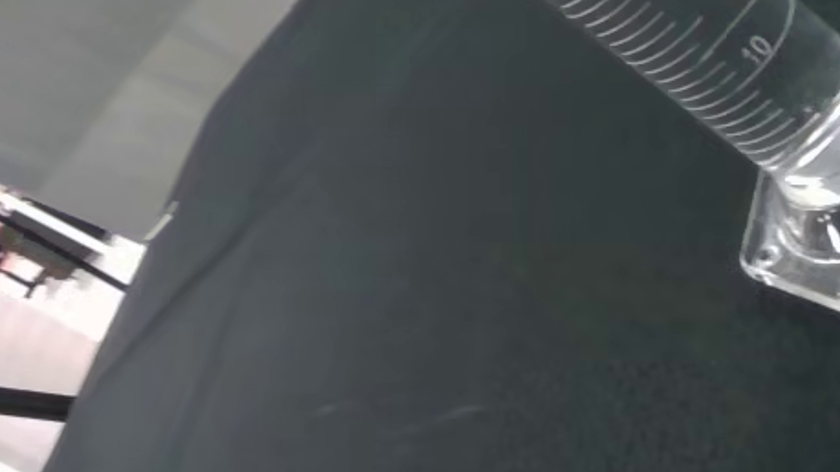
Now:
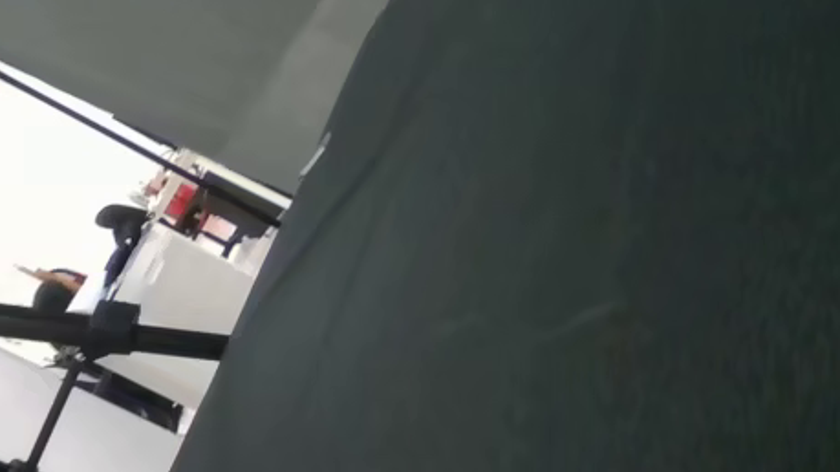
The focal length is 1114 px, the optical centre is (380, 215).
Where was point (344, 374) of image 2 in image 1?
[216, 446]
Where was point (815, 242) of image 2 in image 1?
[627, 375]
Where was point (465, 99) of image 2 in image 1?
[326, 197]
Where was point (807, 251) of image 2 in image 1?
[622, 382]
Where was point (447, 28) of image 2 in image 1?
[302, 121]
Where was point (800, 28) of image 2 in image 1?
[616, 200]
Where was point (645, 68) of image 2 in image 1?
[493, 205]
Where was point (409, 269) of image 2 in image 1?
[278, 353]
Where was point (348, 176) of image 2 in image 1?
[203, 250]
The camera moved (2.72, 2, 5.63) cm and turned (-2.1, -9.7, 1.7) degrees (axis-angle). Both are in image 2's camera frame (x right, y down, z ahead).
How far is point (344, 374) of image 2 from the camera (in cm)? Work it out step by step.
Same point in image 1: (216, 446)
Lens distortion: small
Corrected for the turn = (216, 446) rotated by (2.1, 9.7, -1.7) degrees = (412, 403)
Disparity in x = 412 − 344 = 68 px
Pixels from centre = 412 − 380 = 32 px
Depth = (focal length × move right − pixels from centre × move ahead) / disparity = (1114 × 2.72 − 32 × 5.63) / 68 = (3030.08 − 180.16) / 68 = 2849.92 / 68 = 41.9 cm
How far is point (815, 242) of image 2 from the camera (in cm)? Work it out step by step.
Same point in image 1: (627, 375)
Lens distortion: small
Corrected for the turn = (627, 375) rotated by (2.1, 9.7, -1.7) degrees = (837, 330)
Disparity in y = 330 − 242 = 88 px
Pixels from centre = 330 − 215 = 115 px
Depth = (focal length × move down − pixels from centre × move ahead) / disparity = (1114 × 2 − 115 × 5.63) / 88 = (2228 − 647.45) / 88 = 1580.55 / 88 = 18.0 cm
